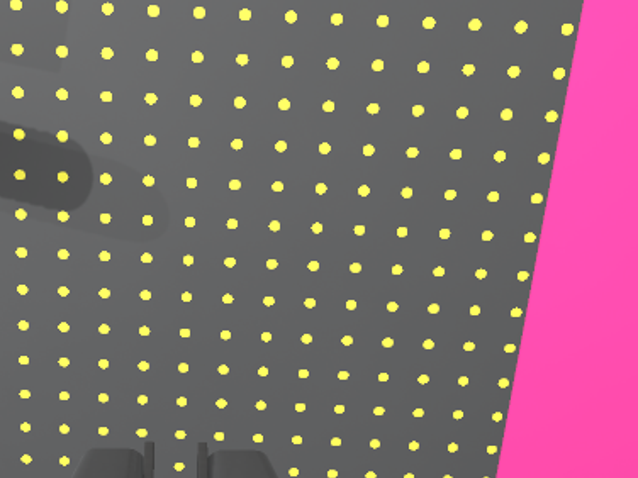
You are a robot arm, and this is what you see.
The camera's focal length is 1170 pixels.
<question>Using depth, how far is the surface at (x=594, y=278) from the surface at (x=146, y=36)?
[A] 8.0 cm [B] 22.6 cm [C] 13.5 cm [D] 38.1 cm</question>
<answer>C</answer>
<question>Which one is more distant from the lens: the surface at (x=594, y=278) or the surface at (x=65, y=5)?
[A] the surface at (x=594, y=278) [B] the surface at (x=65, y=5)</question>
<answer>A</answer>
<question>Not the pixel distance, the real one: how far is the surface at (x=65, y=5) from the surface at (x=134, y=219)?
[A] 18.8 cm [B] 33.7 cm [C] 5.9 cm [D] 10.5 cm</question>
<answer>C</answer>
<question>Is the surface at (x=134, y=219) less than 20 cm away from where the picture was taken?
[A] No [B] Yes</question>
<answer>A</answer>
<question>I'd like the distance from the camera to the surface at (x=111, y=292).
[A] 13.1 cm [B] 20.2 cm [C] 31.2 cm [D] 8.5 cm</question>
<answer>C</answer>
<question>Find the depth of the surface at (x=494, y=219).
[A] 31.2 cm [B] 15.1 cm [C] 7.3 cm [D] 64.4 cm</question>
<answer>A</answer>
